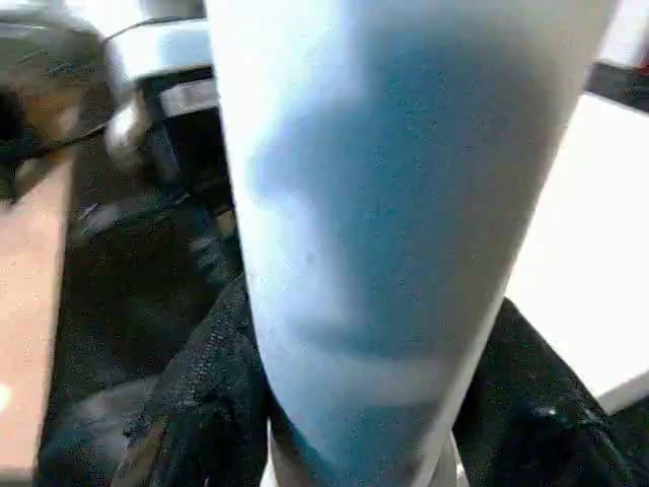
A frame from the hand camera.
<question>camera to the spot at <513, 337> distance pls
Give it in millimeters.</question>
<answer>74 millimeters</answer>
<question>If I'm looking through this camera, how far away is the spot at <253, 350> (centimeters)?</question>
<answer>7.3 centimeters</answer>
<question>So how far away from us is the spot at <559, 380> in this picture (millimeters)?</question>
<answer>66 millimeters</answer>
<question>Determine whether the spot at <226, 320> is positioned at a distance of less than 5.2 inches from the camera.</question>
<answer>yes</answer>
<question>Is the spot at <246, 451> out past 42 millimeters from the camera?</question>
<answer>yes</answer>
